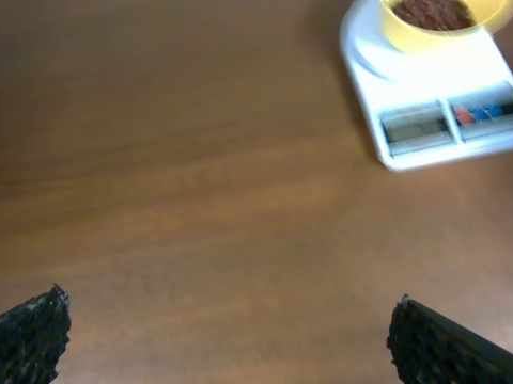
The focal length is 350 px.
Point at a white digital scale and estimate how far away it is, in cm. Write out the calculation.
Position in the image: (447, 112)
Edge pixels: (361, 101), (500, 53)
Size in the image = √((500 - 361)² + (101 - 53)²) = 147 px
Actual size ≈ 15.8 cm
Depth = focal length · actual size / size in the image = 350 · 15.8 / 147 = 37.6 cm
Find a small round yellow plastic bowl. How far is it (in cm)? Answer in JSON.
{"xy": [414, 38], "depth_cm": 32.8}
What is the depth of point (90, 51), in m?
0.48
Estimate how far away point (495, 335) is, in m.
0.30
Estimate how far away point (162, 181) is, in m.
0.39
